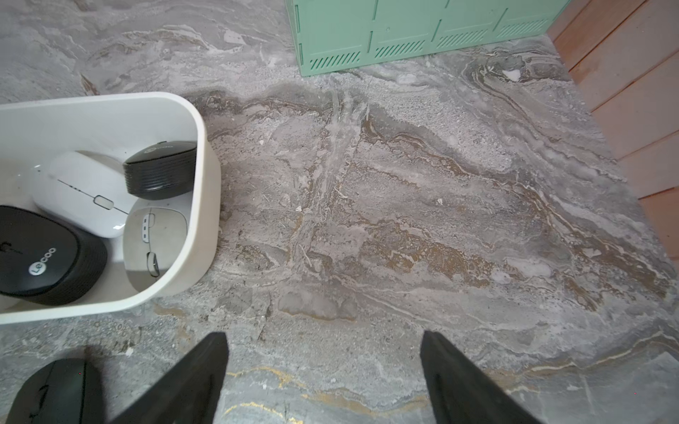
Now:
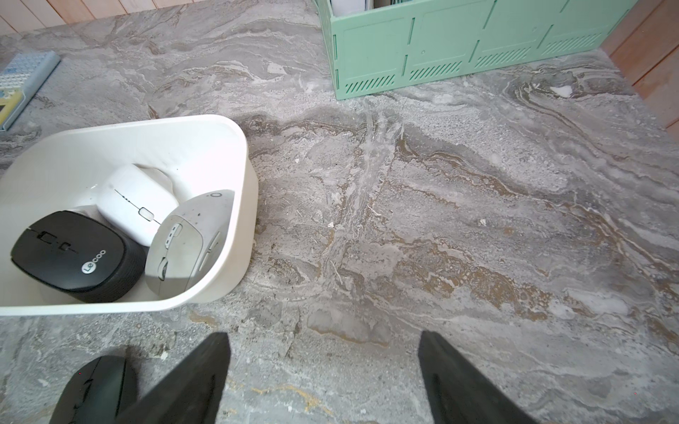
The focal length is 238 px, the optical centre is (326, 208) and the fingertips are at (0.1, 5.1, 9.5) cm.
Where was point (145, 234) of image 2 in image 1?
[103, 224]
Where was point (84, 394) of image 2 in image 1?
[40, 400]
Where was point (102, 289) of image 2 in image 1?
[56, 290]
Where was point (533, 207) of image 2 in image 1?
[482, 186]
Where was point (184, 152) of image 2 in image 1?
[132, 134]
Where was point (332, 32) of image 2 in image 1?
[293, 2]
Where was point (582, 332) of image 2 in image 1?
[516, 293]
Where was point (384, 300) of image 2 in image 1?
[351, 278]
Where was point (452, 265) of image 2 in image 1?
[412, 243]
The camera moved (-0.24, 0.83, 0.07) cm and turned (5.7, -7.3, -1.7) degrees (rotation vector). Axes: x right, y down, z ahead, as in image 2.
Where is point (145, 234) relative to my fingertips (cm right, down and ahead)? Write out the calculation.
In image 1: (103, 224)
Lens distortion: small
Without the rotation = (103, 224) rotated by (-5.7, 7.3, 1.7) degrees = (152, 240)
Disparity in x = 152 - 145 = 7 px, too small to triangulate
Estimated depth ≈ 24.4 cm
Right of the camera ≈ -18.5 cm
Down from the camera ≈ 2.5 cm
From the fingertips = (right, down, depth) - fingertips = (-18.5, 2.5, 24.4) - (0.1, 5.1, 9.5) = (-18.6, -2.6, 14.9) cm
Would the fingertips close on that exact spot? no
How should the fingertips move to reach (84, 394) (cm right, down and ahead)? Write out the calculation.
In image 1: (40, 400)
Lens distortion: small
Without the rotation = (40, 400) rotated by (-5.7, 7.3, 1.7) degrees = (81, 404)
Disparity in y = 404 - 394 = 10 px
Pixels from centre = 404 - 208 = 196 px
Depth = (focal length · move down - pixels from centre · move ahead) / disparity = (238 · 0.83 - 196 · 0.07) / 10 = (197.54 - 13.72) / 10 = 183.82 / 10 = 18.4 cm
Right of the camera ≈ -18.7 cm
Down from the camera ≈ 13.5 cm
From the fingertips = (right, down, depth) - fingertips = (-18.7, 13.5, 18.4) - (0.1, 5.1, 9.5) = (-18.8, 8.4, 8.9) cm
Would the fingertips close on that exact spot? no
